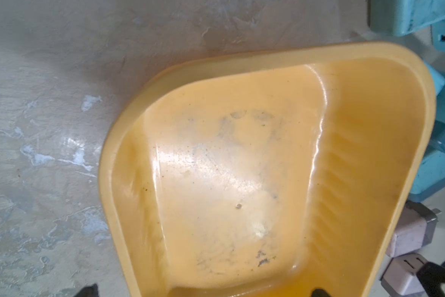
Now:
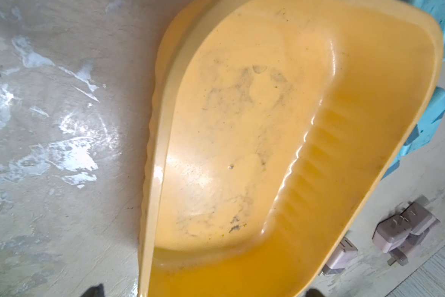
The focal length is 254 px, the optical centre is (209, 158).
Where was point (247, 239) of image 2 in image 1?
[281, 272]
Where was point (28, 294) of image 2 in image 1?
out of view
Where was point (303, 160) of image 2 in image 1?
[320, 186]
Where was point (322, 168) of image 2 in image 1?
[340, 196]
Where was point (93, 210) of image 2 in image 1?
[118, 262]
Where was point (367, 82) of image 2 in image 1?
[363, 102]
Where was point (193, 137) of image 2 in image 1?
[189, 188]
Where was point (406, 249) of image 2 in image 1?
out of view
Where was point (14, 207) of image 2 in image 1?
[55, 268]
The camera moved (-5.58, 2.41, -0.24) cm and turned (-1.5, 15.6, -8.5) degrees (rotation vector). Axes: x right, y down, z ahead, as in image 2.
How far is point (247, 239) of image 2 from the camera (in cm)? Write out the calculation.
Same point in image 1: (281, 272)
Lens distortion: small, but non-square pixels can throw off triangulation
Depth ≈ 26.8 cm
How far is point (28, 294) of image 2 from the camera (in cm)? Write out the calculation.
Same point in image 1: out of view, so can't triangulate
Depth ≈ 20.6 cm
